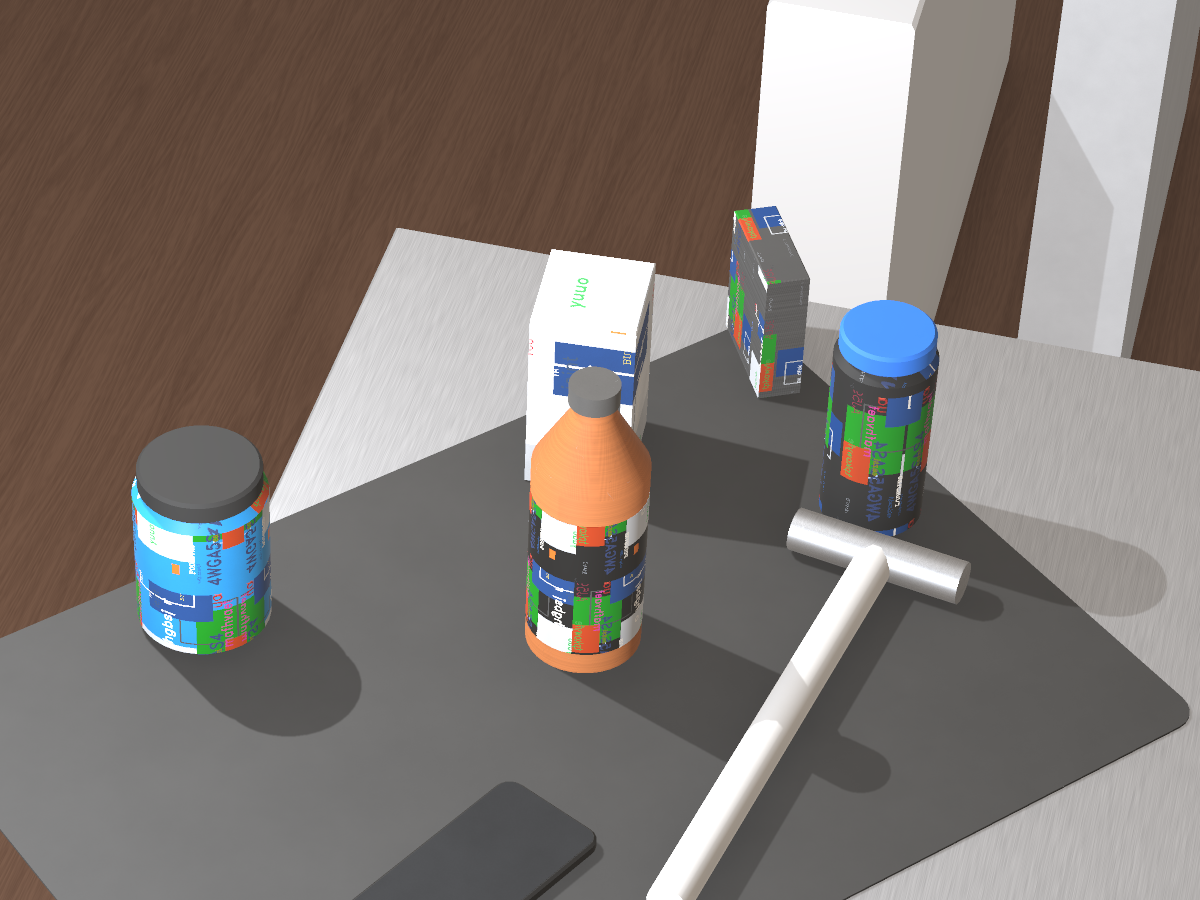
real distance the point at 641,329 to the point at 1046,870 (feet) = 1.4
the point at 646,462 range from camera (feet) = 7.6
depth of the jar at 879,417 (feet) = 8.0
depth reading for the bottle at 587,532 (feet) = 7.6
